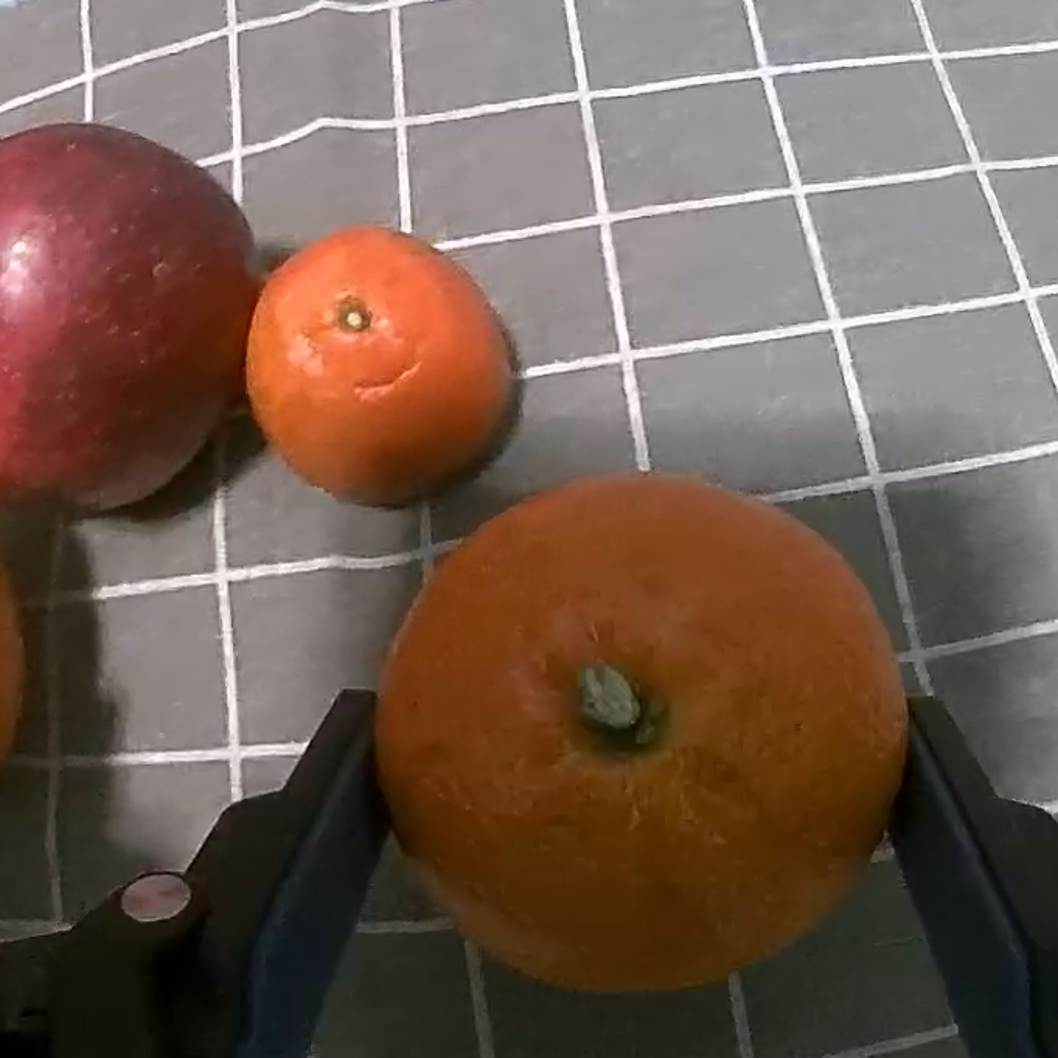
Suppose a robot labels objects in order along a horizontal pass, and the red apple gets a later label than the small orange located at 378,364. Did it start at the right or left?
right
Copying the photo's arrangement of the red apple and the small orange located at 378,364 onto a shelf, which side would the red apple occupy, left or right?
left
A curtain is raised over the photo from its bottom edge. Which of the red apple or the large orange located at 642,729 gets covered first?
the large orange
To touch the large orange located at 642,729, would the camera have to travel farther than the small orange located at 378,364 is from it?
no
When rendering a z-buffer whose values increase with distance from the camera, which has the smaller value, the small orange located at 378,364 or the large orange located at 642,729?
the large orange
